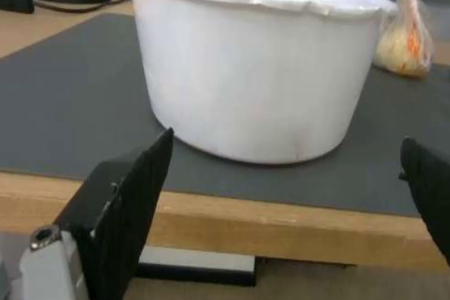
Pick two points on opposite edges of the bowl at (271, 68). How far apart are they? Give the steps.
True size ~ 17.0 cm
Opposite edges: (138, 42), (362, 87)
Size in pixels = sqrt((362 - 138)**2 + (87 - 42)**2) = 228 px
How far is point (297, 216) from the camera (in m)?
0.19
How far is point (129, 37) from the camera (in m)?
0.42
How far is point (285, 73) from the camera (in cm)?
18.3
